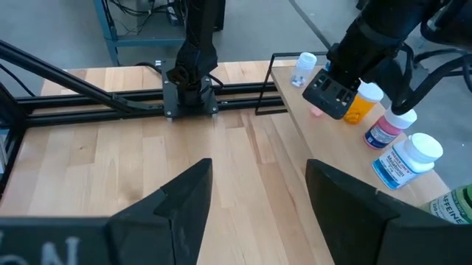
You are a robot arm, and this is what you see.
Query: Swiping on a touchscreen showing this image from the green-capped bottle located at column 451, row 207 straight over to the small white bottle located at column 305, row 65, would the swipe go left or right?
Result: Left
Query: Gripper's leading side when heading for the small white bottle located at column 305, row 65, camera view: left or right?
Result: Right
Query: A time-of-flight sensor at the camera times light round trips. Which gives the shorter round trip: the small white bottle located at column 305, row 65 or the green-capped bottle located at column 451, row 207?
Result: The green-capped bottle
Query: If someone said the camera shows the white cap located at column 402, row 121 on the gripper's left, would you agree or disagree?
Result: Disagree
